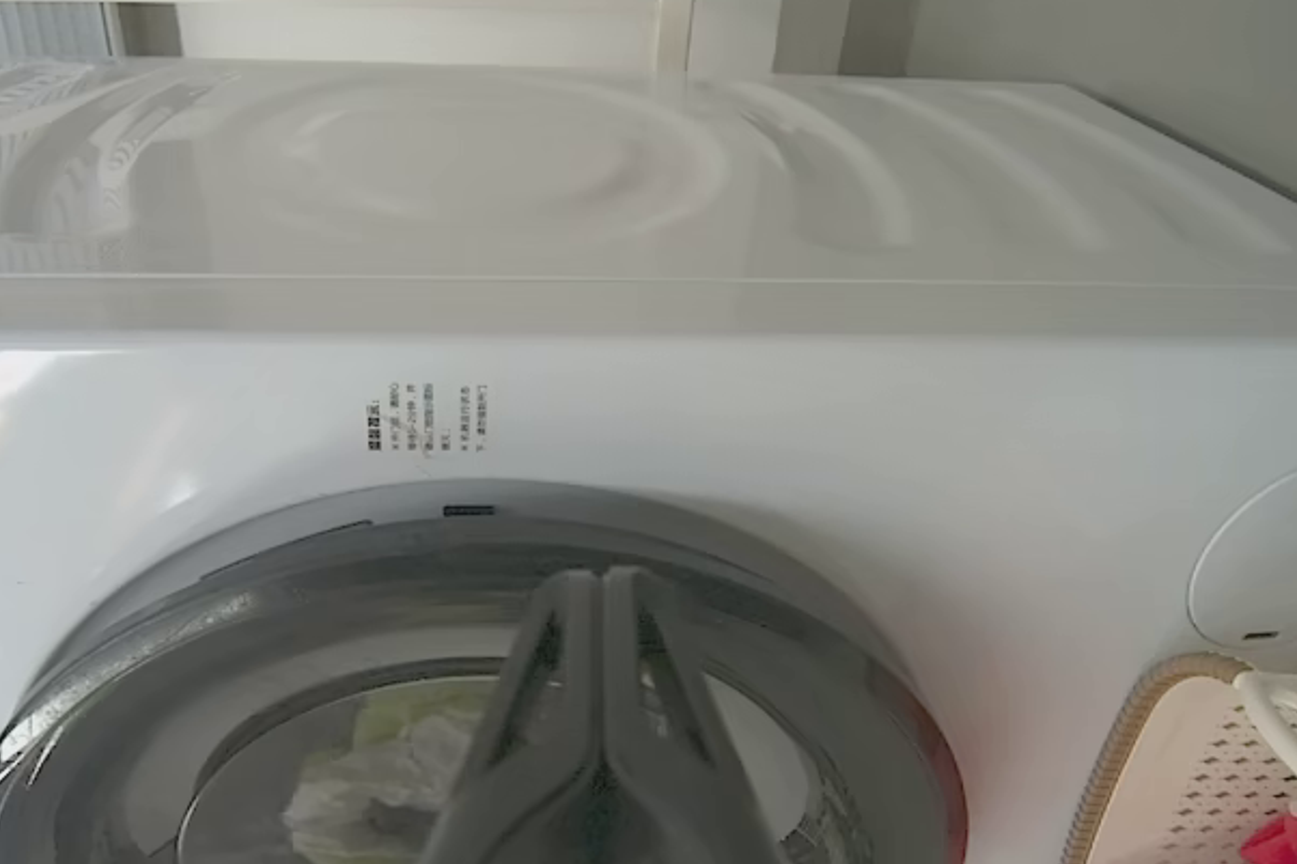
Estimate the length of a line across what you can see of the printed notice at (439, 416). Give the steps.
Physical span ≈ 4.6 cm
Edge pixels: (365, 416), (494, 416)
Apparent span = 494 − 365 = 129 px
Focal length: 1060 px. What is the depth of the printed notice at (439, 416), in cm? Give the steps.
Distance = focal length × physical span ÷ apparent span = 1060 × 4.6 ÷ 129 = 37.8 cm
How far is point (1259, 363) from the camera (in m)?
0.391
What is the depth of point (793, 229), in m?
0.473
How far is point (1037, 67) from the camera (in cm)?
76.2
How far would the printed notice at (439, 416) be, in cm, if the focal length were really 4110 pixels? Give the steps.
Distance = focal length × physical span ÷ apparent span = 4110 × 4.6 ÷ 129 = 146.6 cm
